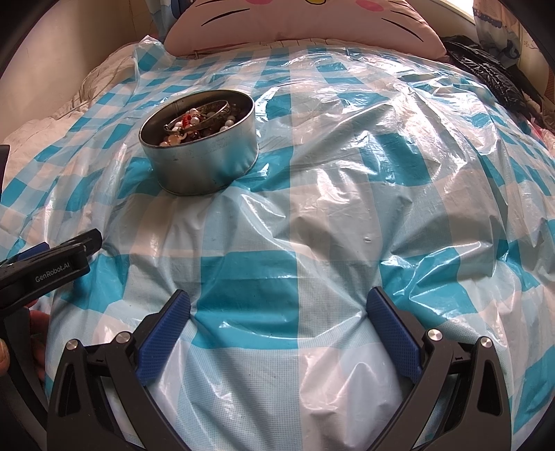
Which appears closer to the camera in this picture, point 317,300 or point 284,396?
point 284,396

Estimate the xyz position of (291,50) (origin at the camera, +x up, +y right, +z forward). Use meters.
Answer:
(0.542, 0.039, 0.463)

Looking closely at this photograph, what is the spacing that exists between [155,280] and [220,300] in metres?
0.04

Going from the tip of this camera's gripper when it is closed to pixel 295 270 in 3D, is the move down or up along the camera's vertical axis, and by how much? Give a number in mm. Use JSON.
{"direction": "up", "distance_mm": 18}

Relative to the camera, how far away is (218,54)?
518 mm

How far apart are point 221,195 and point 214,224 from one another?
0.02 meters

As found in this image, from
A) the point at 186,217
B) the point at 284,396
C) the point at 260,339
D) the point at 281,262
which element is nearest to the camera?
the point at 284,396

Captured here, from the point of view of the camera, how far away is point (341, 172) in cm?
14.6

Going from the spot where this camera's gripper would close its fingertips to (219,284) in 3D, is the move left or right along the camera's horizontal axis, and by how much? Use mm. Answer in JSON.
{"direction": "left", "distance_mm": 32}

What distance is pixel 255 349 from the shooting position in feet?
0.26

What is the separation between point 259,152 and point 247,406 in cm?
17.5

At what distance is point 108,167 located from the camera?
16.9 centimetres

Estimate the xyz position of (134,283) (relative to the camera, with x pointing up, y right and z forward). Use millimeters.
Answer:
(-31, -88, 107)

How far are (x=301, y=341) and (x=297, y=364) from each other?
0.040 ft

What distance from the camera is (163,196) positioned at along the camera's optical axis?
0.15m

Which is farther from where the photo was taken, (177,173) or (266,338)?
(177,173)

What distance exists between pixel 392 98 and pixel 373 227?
0.17m

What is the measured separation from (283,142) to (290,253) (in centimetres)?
11.1

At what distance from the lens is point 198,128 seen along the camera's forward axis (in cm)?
13.9

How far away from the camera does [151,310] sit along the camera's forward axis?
9.8 centimetres

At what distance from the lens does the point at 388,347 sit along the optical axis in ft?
0.25

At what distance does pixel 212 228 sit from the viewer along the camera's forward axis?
0.12 metres

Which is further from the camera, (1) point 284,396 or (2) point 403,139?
(2) point 403,139

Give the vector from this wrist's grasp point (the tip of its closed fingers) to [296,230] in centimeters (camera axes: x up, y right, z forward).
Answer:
(3.8, 0.9, -0.8)

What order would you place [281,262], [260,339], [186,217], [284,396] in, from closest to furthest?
[284,396]
[260,339]
[281,262]
[186,217]

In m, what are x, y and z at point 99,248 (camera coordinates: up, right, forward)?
(-0.012, -0.139, 0.121)

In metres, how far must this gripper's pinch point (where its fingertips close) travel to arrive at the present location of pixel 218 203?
0.07
